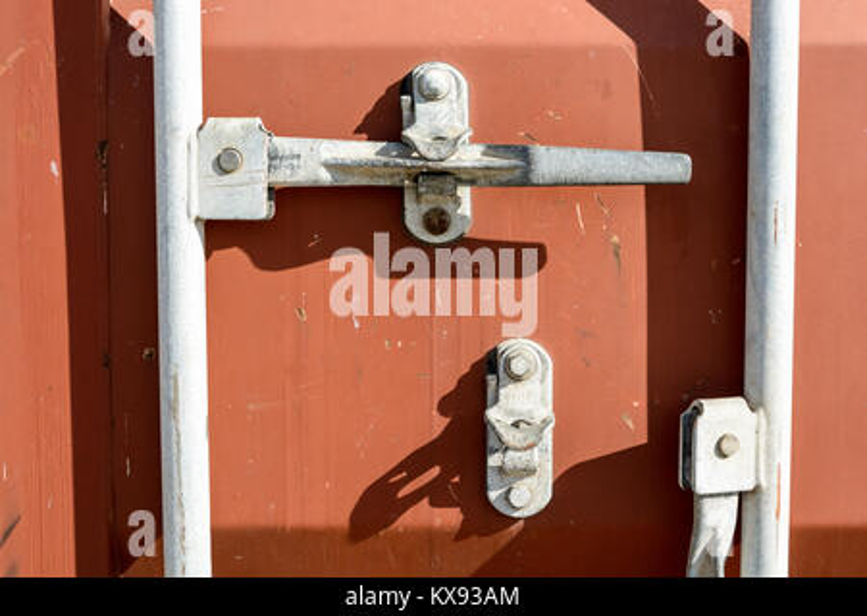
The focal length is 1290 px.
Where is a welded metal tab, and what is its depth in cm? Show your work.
Location: (436, 145)
Edges: (436, 62), (436, 243)
Apparent size = 243 − 62 = 181 px
Physical size ≈ 13.0 cm
Distance from the camera = focal length × physical size / apparent size = 1290 × 13.0 / 181 = 92.7 cm
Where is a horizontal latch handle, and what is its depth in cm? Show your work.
Location: (465, 164)
Edges: (268, 160), (688, 168)
Apparent size = √((688 − 268)² + (168 − 160)²) = 420 px
Physical size ≈ 30.0 cm
Distance from the camera = focal length × physical size / apparent size = 1290 × 30.0 / 420 = 92.1 cm
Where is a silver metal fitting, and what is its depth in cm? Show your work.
Location: (519, 428)
Edges: (519, 516), (521, 339)
Apparent size = √((521 − 519)² + (516 − 339)²) = 177 px
Physical size ≈ 13.0 cm
Distance from the camera = focal length × physical size / apparent size = 1290 × 13.0 / 177 = 94.7 cm
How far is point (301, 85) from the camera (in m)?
0.944
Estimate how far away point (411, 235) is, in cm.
94.1
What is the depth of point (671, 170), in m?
0.918
